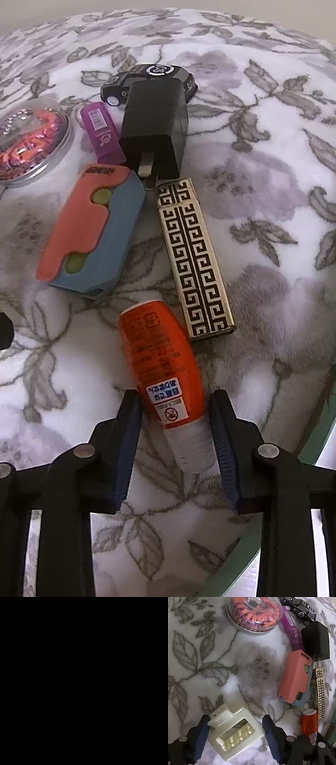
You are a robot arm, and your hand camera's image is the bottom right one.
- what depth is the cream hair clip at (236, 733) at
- 106 millimetres
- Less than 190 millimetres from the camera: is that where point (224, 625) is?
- yes
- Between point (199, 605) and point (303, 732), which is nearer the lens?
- point (199, 605)
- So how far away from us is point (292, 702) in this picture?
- 129 millimetres
